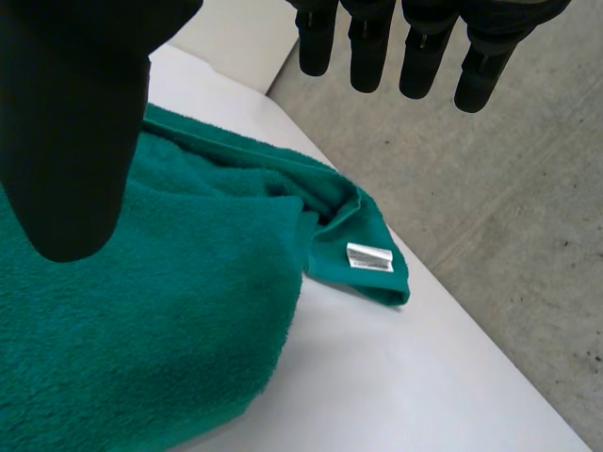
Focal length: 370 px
How long is the small white label please? Report lengths in inches.

1.8

The small white label width? Report lengths in inches.

0.9

